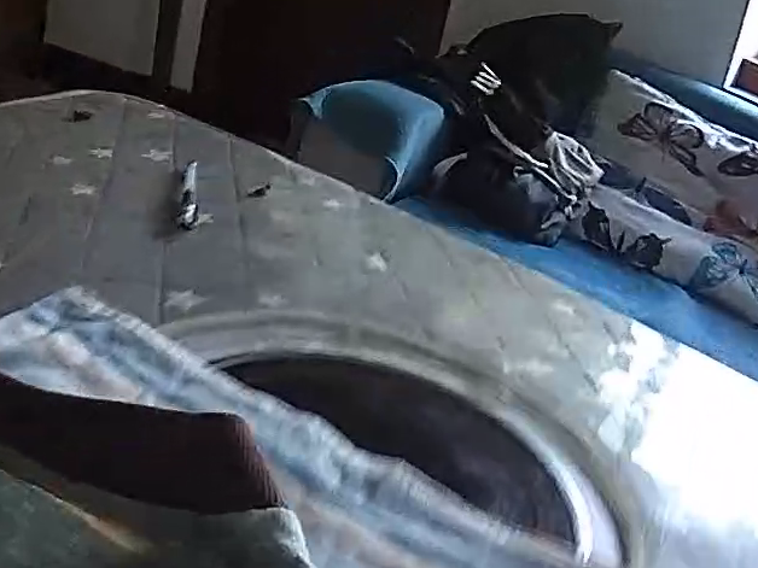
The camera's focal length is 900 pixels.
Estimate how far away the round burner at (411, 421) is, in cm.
52.4
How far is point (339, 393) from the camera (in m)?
0.514
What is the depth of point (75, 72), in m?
3.133
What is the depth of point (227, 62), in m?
2.893
